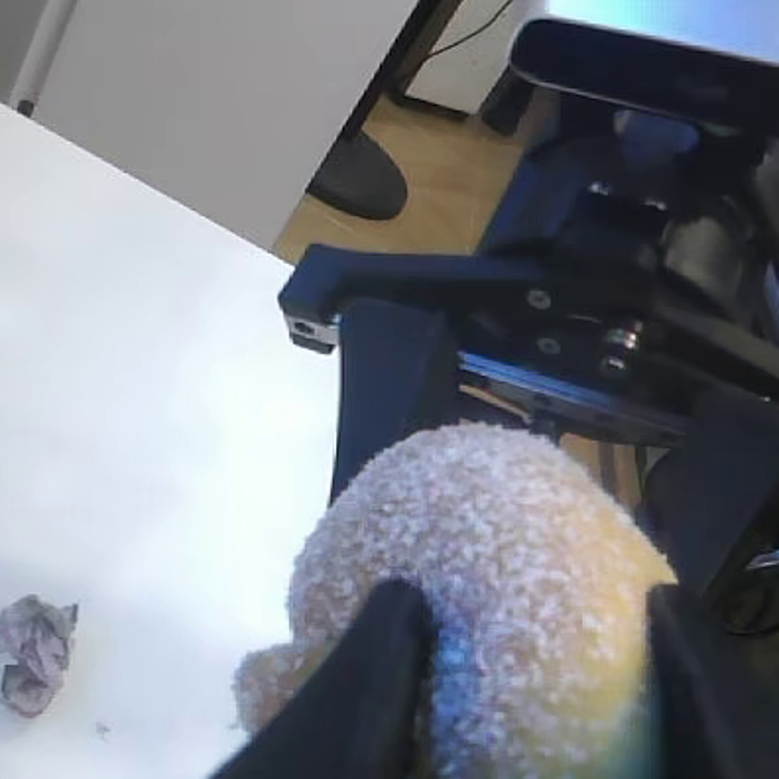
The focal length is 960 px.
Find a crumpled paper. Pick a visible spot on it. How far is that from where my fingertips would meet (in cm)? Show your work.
Where the fingertips would meet: at (533, 655), depth ≈ 12.0 cm
Crumpled paper: at (32, 650), depth ≈ 38.1 cm
Ahead = object depth - fingertip depth = 38.1 - 12.0 = 26.1 cm
Right of the fingertips ≈ -19.0 cm
Down from the fingertips ≈ 6.6 cm
Distance = √(ahead² + right² + down²) = √(26.1² + (-19.0)² + 6.6²) = 33.0 cm
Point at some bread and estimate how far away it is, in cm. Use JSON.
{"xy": [477, 591], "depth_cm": 9.7}
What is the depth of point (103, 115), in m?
1.447
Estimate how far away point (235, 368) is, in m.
0.594
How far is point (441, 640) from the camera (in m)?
0.096
